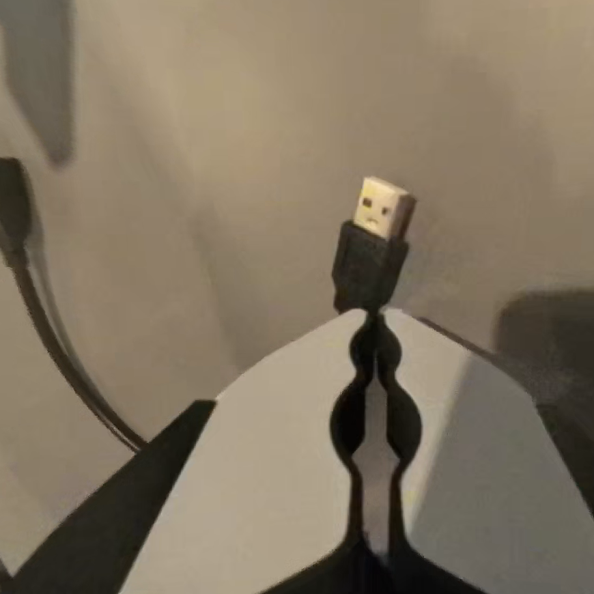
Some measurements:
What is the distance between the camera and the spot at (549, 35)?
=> 11.6 centimetres
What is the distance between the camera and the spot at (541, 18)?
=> 11.6 centimetres
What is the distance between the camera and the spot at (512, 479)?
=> 7.5 centimetres
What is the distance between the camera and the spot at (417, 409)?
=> 9.1 centimetres
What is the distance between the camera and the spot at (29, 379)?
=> 25.7 centimetres
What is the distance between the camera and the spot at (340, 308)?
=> 15.7 centimetres
